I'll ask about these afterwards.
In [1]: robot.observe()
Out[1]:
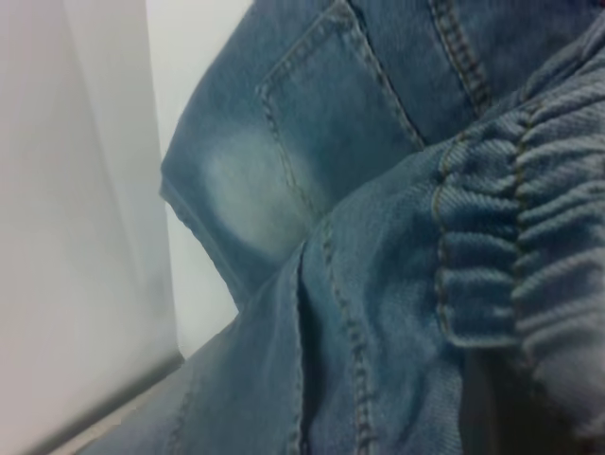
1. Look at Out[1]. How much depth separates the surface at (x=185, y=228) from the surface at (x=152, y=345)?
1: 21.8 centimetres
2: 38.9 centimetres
2
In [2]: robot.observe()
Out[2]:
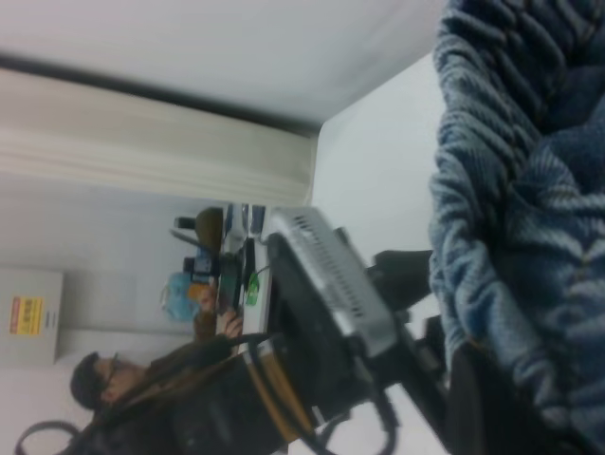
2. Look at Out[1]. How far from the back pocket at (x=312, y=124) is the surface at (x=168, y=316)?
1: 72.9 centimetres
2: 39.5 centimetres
1
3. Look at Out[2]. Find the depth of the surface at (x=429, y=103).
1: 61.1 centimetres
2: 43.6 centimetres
1
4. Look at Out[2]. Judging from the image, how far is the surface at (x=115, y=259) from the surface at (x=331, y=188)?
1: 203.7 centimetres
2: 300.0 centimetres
1
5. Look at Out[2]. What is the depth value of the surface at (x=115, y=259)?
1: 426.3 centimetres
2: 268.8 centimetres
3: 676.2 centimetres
2
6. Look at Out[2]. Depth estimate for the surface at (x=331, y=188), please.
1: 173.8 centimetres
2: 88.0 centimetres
2
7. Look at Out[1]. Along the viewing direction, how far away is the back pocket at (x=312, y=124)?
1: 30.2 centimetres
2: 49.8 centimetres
1
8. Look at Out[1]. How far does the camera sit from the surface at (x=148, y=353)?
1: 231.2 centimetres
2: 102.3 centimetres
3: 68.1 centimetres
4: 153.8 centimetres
2
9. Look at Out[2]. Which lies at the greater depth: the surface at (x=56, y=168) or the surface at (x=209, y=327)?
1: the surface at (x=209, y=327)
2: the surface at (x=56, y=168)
1
